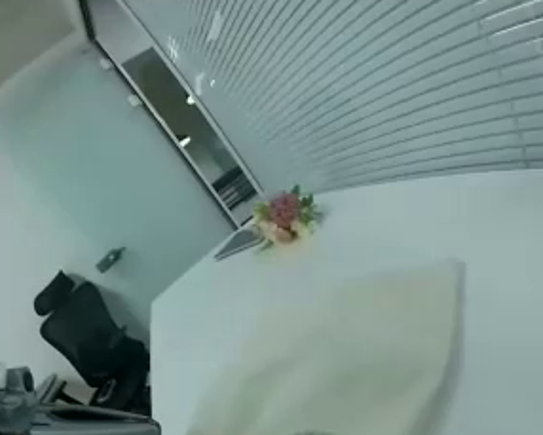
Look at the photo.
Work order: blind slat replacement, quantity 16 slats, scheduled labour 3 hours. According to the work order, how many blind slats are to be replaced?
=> 16 slats
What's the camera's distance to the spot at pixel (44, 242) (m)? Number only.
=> 1.67
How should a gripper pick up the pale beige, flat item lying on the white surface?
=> It should pinch a free edge or corner gently and lift slowly, as the item appears to be soft and flexible.
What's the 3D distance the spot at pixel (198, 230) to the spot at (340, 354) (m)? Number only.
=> 1.92
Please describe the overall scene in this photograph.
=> The photograph shows a tilted view of an office-like room with a large white table, on which lie a pale beige, fabric-like item and a small bunch of flowers. Horizontal blinds cover the area behind the table, and a black office chair stands to the left near a pale wall.
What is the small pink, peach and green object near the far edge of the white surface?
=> It is a small bouquet of flowers with green leaves.
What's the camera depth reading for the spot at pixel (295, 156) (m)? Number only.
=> 0.87
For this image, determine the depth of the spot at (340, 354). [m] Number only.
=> 0.25
